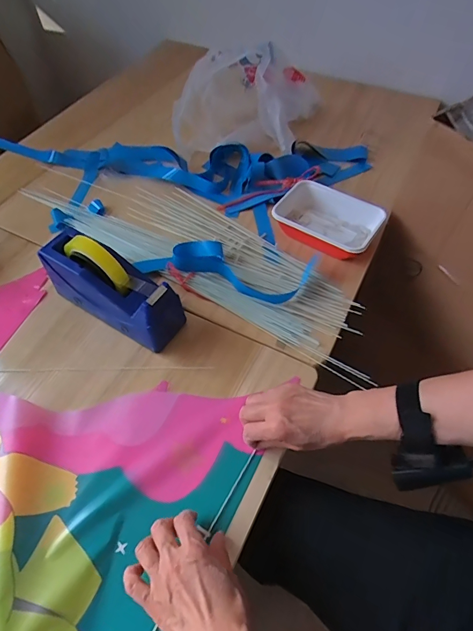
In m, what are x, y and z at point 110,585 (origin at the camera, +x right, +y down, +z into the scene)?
(-0.130, 0.278, 0.411)

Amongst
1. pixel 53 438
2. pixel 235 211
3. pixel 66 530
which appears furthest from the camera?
pixel 235 211

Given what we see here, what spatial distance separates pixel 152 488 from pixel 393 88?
84.6 cm

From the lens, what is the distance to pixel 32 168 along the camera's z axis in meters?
0.81

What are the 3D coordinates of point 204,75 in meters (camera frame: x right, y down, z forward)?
(-0.062, -0.455, 0.759)

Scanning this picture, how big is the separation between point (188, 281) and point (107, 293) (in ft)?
0.46

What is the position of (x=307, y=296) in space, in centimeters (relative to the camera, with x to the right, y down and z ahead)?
(11.0, -2.9, 61.6)

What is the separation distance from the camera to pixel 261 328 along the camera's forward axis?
58.5cm

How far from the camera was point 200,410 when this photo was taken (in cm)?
52.1

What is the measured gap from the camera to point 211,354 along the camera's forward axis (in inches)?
22.67

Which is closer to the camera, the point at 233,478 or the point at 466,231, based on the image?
the point at 233,478

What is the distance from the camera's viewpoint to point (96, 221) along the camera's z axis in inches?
28.11

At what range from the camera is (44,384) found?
545 millimetres

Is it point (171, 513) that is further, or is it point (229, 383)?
point (229, 383)

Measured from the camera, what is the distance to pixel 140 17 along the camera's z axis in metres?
1.08

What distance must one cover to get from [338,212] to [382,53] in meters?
0.27

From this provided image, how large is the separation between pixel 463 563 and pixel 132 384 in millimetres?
430

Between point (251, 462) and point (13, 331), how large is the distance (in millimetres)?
398

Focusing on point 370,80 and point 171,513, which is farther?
point 370,80

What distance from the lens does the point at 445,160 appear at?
0.55 meters

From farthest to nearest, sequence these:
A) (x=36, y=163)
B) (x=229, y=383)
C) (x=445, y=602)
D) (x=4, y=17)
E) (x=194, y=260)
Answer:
(x=4, y=17), (x=36, y=163), (x=194, y=260), (x=229, y=383), (x=445, y=602)

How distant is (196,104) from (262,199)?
0.24 m

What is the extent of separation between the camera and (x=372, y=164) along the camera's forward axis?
2.680ft
